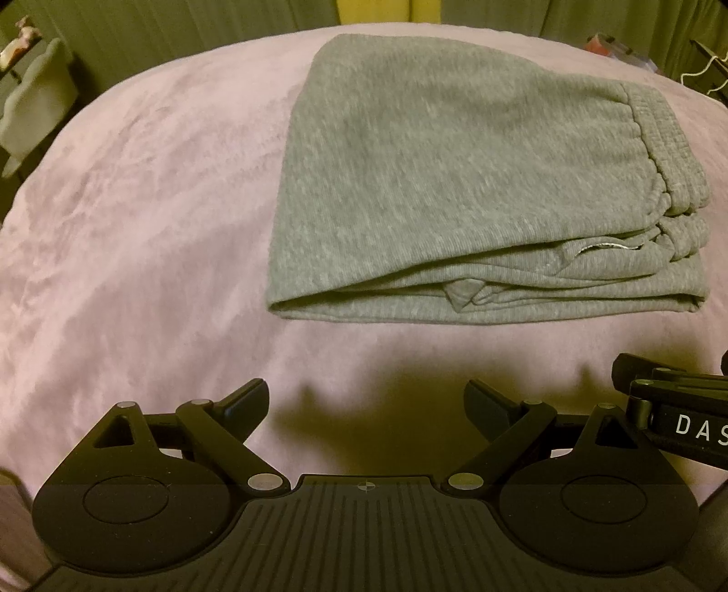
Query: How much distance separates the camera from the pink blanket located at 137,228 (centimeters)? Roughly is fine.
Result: About 27 centimeters
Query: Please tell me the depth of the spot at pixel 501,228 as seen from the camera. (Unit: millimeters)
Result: About 164 millimeters
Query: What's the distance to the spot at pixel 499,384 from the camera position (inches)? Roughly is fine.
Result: About 8 inches
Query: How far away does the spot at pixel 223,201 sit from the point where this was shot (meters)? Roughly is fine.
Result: About 0.27 meters
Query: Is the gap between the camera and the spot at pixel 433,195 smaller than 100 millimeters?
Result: No
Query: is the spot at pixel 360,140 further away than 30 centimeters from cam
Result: No
